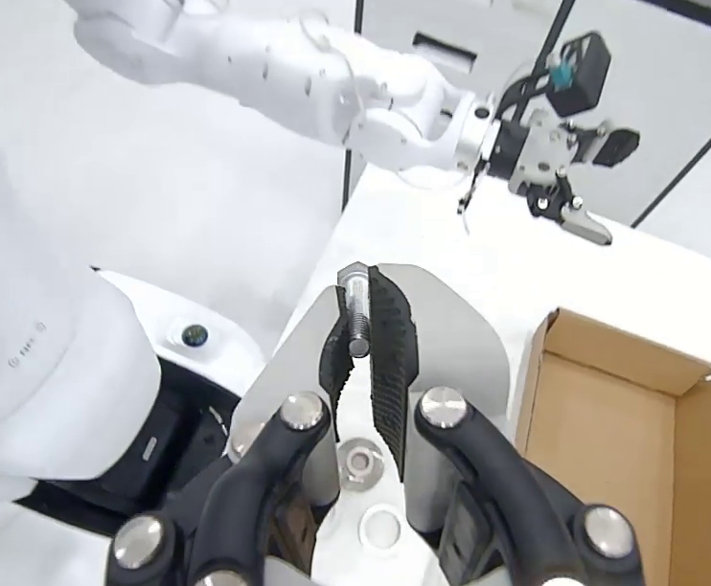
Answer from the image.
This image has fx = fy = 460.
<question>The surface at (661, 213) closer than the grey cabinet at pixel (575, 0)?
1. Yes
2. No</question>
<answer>2.</answer>
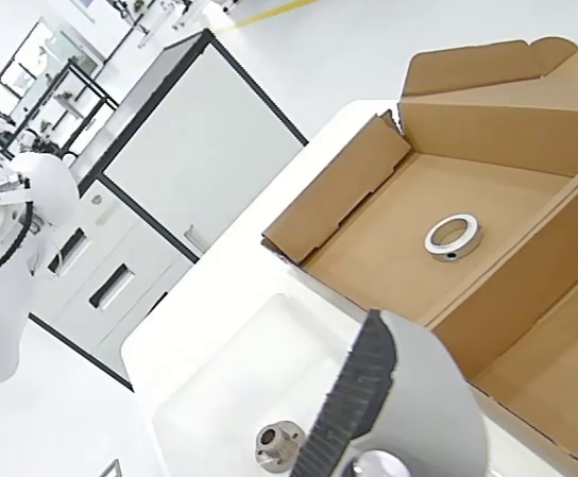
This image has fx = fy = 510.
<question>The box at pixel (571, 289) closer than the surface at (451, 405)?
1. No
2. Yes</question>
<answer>1.</answer>
